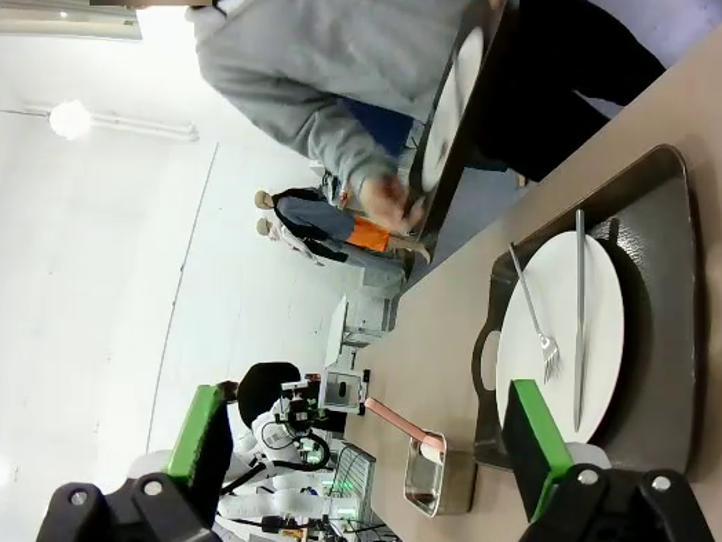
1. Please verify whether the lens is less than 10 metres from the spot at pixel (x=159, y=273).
yes
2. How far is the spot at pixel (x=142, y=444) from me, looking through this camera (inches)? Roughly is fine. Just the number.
172
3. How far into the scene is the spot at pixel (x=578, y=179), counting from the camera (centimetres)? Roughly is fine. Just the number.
56
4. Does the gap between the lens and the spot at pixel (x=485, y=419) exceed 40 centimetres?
yes
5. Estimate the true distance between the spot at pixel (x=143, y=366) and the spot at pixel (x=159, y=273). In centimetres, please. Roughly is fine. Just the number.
92
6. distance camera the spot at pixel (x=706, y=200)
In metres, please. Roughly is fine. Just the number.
0.34
